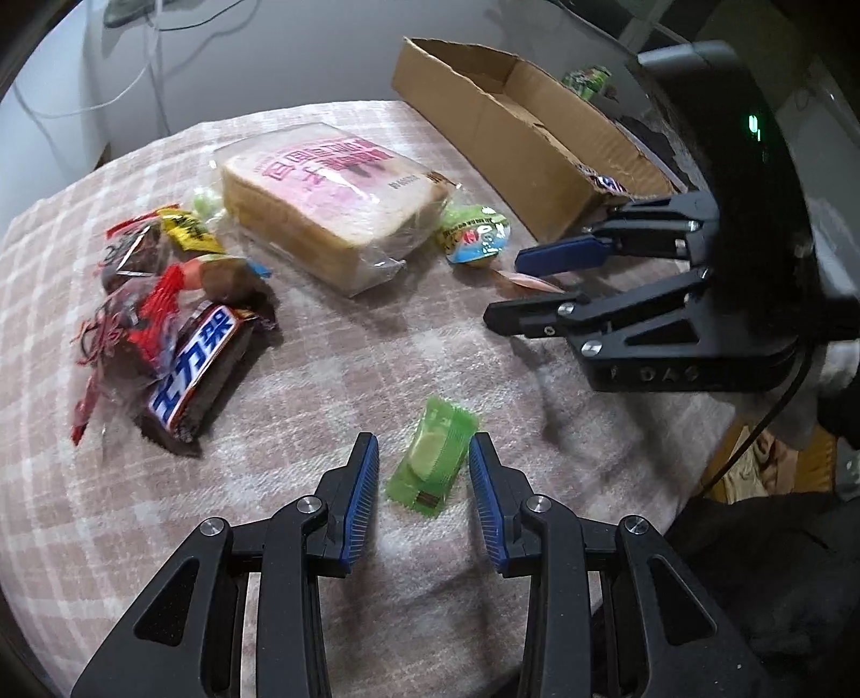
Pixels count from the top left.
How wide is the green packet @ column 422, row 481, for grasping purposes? 22 mm
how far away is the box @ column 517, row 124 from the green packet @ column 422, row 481 208 mm
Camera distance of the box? 165 mm
